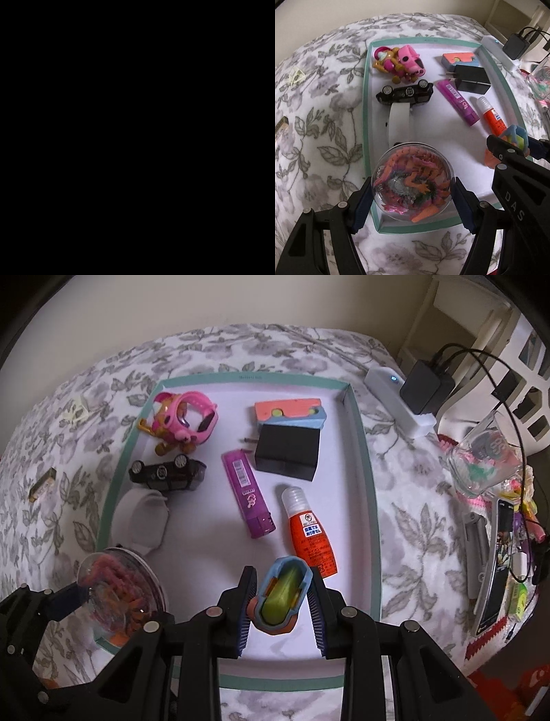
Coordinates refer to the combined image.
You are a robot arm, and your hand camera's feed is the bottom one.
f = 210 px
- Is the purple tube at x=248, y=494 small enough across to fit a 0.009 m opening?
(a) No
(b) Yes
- (a)
